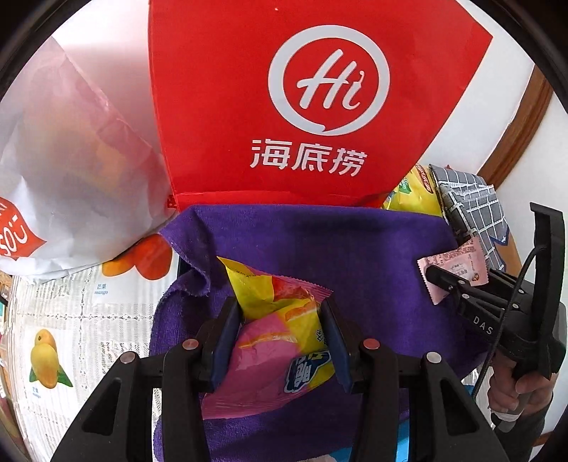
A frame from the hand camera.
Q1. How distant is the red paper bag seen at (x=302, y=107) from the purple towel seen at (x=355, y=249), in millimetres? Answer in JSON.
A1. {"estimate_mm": 156}

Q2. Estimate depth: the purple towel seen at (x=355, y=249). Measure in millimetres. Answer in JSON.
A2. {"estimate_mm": 226}

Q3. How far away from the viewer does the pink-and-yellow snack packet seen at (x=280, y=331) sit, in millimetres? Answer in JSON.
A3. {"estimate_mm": 94}

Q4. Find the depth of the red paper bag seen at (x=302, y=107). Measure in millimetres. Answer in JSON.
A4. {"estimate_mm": 122}

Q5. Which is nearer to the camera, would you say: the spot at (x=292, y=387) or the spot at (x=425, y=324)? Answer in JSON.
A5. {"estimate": "spot at (x=292, y=387)"}

